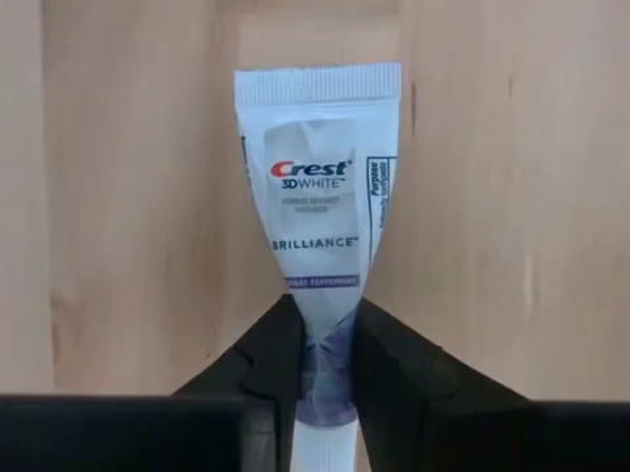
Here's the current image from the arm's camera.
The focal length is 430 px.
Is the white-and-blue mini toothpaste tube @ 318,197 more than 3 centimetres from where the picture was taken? yes
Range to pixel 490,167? Roughly 11.1 centimetres.
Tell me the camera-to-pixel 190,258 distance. I'd estimate 11.4 centimetres.
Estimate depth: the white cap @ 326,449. The camera is 9.9 centimetres from the white cap @ 326,449.
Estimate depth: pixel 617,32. Somewhere near 10.6 centimetres.
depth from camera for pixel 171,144 Maybe 10.9 centimetres.
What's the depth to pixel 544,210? 11.3 centimetres.
